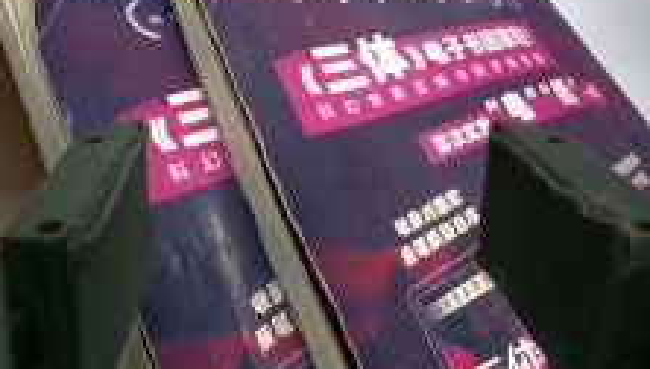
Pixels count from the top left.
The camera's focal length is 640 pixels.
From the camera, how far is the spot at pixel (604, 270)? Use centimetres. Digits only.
7.6
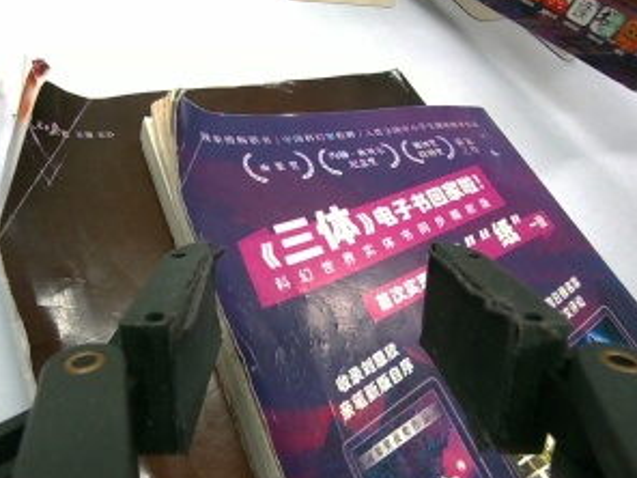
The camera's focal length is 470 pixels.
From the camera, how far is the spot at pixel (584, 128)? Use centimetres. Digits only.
32.1
